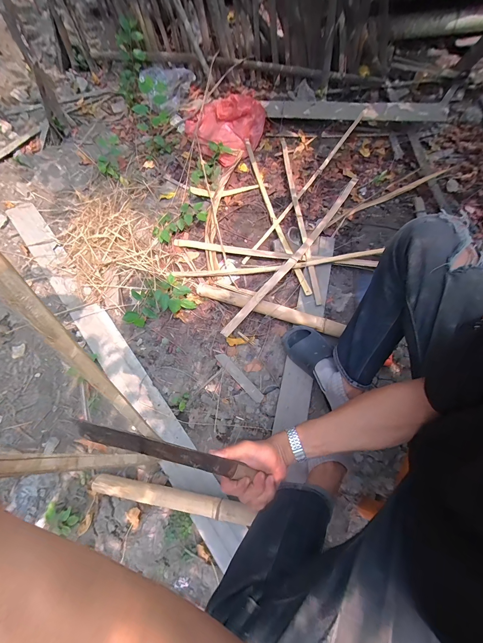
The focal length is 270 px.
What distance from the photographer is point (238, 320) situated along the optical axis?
2.830 ft

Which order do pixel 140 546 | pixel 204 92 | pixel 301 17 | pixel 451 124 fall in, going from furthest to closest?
pixel 204 92
pixel 451 124
pixel 301 17
pixel 140 546

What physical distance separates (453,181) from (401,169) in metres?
0.199

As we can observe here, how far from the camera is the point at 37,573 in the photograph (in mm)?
142

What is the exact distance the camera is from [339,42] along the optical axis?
106.1 cm

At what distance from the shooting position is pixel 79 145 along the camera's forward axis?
126.0cm

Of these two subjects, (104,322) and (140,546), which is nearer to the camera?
(140,546)

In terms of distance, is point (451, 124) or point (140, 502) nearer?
point (140, 502)

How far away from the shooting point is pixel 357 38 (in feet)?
3.429

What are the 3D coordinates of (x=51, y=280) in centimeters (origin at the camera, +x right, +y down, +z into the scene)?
(-72.3, -15.5, 102.6)

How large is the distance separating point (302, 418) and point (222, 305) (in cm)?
46.9

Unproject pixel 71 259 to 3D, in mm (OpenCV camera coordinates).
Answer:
(-661, -242, 1047)

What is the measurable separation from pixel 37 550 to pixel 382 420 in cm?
42.7

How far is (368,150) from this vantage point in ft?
3.863

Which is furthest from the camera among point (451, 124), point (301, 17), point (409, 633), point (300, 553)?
point (451, 124)

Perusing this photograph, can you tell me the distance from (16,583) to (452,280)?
24.23 inches

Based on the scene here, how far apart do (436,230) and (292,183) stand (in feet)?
2.624

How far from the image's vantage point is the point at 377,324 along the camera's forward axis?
2.018ft

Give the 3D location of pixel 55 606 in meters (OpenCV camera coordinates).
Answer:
(-0.097, 0.148, 0.140)

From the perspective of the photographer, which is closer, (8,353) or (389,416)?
(389,416)

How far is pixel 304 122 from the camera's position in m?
1.239

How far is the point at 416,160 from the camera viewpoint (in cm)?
114.3

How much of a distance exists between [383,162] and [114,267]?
1209 millimetres
